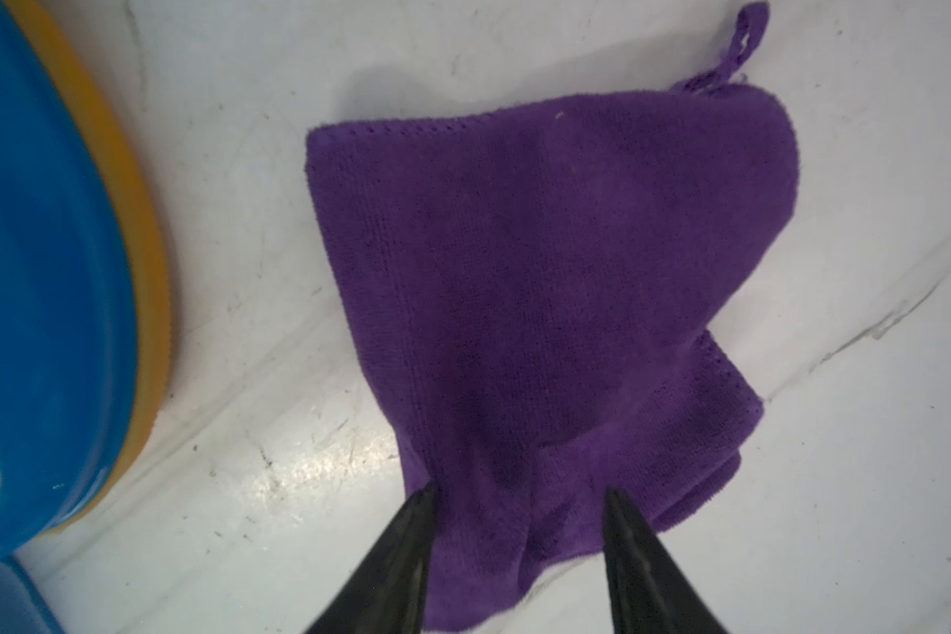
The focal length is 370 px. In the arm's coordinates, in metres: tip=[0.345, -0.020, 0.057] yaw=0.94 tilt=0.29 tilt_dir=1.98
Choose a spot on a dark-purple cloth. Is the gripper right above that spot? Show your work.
Dark-purple cloth: pixel (544, 240)
Where the gripper would land: (502, 422)
Gap right in the image: about 0.008 m
Gap up in the image: about 0.063 m
Image right, in the arm's axes = (cos(yaw), sin(yaw)) = (cos(0.94), sin(0.94)) = (0.590, 0.808)
Image up, in the arm's axes = (-sin(yaw), cos(yaw)) = (-0.808, 0.590)
Move = gap right * image right + gap up * image up = 0.008 * (0.590, 0.808) + 0.063 * (-0.808, 0.590) = (-0.046, 0.044) m
Target = tip + move = (0.345, -0.020) + (-0.046, 0.044) = (0.299, 0.024) m
Length of the move = sqrt((-0.046)^2 + 0.044^2) = 0.064 m
Lined up (within 0.02 m)? 0.064 >= 0.02, so no
